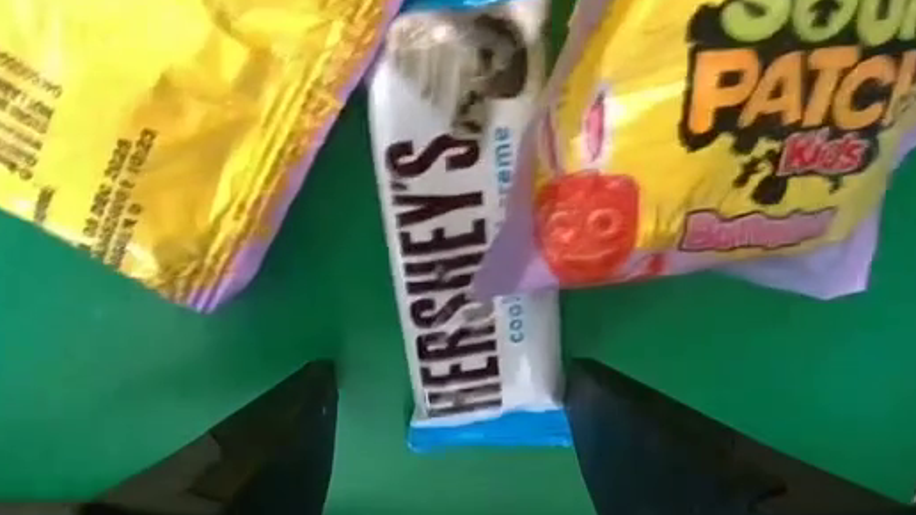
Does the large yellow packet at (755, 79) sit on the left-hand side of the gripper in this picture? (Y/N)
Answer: N.
